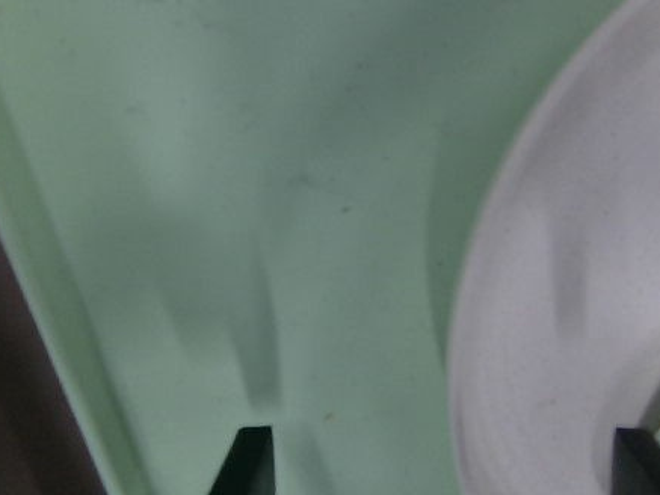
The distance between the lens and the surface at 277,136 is 6.7 inches.
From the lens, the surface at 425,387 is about 7.8 inches away.
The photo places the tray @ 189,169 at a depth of 6.7 inches.
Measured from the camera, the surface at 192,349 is 7.2 inches away.
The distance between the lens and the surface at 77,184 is 6.5 inches.
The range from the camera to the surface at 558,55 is 6.9 inches.
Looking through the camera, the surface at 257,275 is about 7.1 inches away.
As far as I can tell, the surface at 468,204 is 7.2 inches from the camera.
